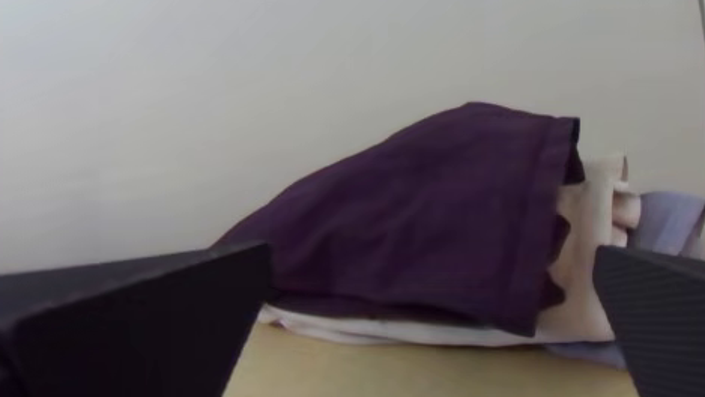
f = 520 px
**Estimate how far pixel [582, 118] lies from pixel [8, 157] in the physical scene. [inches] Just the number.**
34.8

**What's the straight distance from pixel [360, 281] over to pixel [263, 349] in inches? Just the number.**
4.6

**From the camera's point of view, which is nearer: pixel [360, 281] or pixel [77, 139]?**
pixel [360, 281]

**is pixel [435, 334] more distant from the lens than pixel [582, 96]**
Nope

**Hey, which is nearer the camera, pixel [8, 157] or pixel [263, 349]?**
pixel [263, 349]

